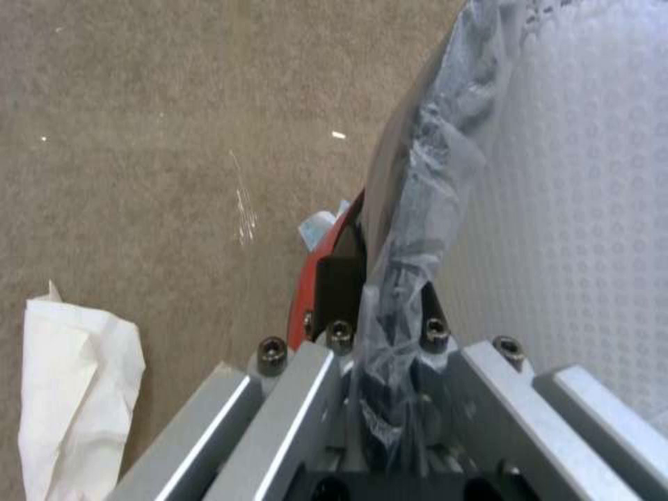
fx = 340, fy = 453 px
Along the optical axis, the surface at x=138, y=225 is offset behind the surface at x=52, y=436 by 11.4cm.
Along the optical axis, the surface at x=170, y=175 is offset behind the surface at x=8, y=330 by 9.0cm.
From where the picture was taken, the surface at x=147, y=220 is about 38.3cm away.
The surface at x=170, y=175 and the surface at x=284, y=216 sit about 14.1cm from each other.
In camera coordinates, the surface at x=203, y=181 has a depth of 41.5cm.
The real-world distance between the surface at x=8, y=330 and the surface at x=138, y=225 is approximately 13.2cm.
The camera sees the surface at x=284, y=216 at a depth of 42.5cm.
